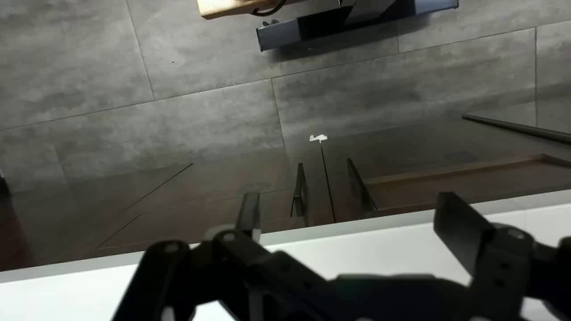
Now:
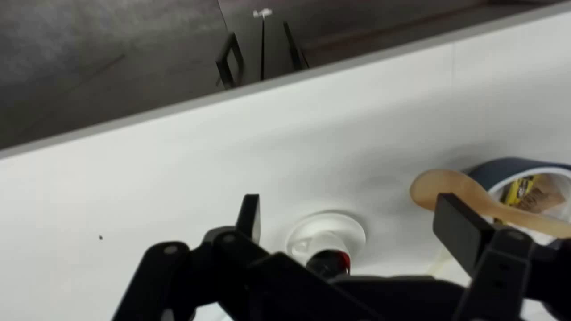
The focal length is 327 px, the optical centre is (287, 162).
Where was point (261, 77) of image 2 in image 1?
[332, 213]
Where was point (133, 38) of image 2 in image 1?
[202, 148]
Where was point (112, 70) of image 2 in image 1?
[184, 178]
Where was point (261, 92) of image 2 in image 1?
[338, 234]
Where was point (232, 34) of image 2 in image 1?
[300, 165]
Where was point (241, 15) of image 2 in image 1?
[298, 137]
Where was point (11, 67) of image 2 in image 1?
[95, 163]
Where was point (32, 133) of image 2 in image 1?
[119, 239]
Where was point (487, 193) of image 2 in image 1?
out of view
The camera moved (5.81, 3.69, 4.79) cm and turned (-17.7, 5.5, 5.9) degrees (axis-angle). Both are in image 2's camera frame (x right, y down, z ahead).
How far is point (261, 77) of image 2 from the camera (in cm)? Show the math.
In image 1: (332, 213)
Lens distortion: small
Corrected for the turn = (332, 213) rotated by (17.7, -5.5, -5.9) degrees = (300, 108)
Disparity in x = 300 − 261 = 39 px
Pixels from centre = 300 − 287 = 13 px
Depth = (focal length × move right − pixels from centre × move ahead) ÷ disparity = (327 × 5.81 − 13 × 4.79) ÷ 39 = (1899.87 − 62.27) ÷ 39 = 1837.6 ÷ 39 = 47.1 cm
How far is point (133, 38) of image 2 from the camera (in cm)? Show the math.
In image 1: (202, 148)
Lens distortion: small
Corrected for the turn = (202, 148) rotated by (17.7, -5.5, -5.9) degrees = (154, 52)
Disparity in x = 154 − 133 = 21 px
Pixels from centre = 154 − 287 = -133 px
Depth = (focal length × move right − pixels from centre × move ahead) ÷ disparity = (327 × 5.81 − (-133) × 4.79) ÷ 21 = (1899.87 − (-637.07)) ÷ 21 = 2536.94 ÷ 21 = 120.8 cm
